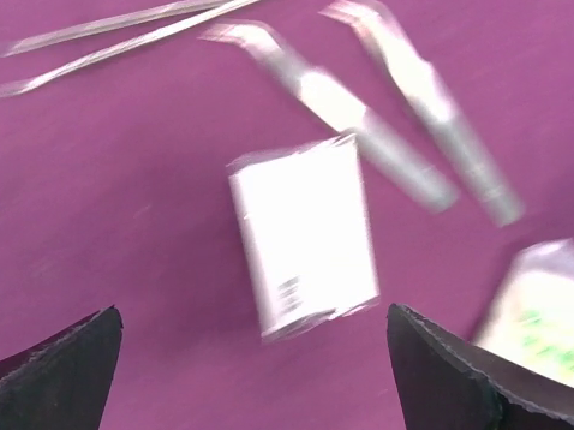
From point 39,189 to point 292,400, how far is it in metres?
0.134

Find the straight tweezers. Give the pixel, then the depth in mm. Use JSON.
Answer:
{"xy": [181, 27], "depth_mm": 170}

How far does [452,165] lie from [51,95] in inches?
6.21

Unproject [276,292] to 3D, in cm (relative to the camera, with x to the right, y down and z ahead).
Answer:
(-0.4, 3.1, 18.9)

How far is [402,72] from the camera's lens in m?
0.187

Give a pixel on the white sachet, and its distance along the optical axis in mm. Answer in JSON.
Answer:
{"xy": [303, 238], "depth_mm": 189}

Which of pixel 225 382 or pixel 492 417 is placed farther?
pixel 225 382

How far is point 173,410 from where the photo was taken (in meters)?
0.192

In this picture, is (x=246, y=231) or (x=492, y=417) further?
(x=246, y=231)

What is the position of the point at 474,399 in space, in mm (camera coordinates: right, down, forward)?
(34, 34, 84)

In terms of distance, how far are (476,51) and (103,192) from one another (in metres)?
0.157

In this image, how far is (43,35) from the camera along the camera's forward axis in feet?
0.529

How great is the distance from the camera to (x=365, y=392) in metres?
0.207

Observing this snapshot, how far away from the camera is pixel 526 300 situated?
0.193m

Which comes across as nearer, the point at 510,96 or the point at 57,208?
the point at 57,208

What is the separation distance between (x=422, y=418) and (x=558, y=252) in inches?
4.90

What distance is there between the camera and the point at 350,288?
0.645 ft

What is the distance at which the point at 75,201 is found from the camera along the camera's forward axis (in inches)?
6.76

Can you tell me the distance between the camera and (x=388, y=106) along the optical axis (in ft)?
0.621
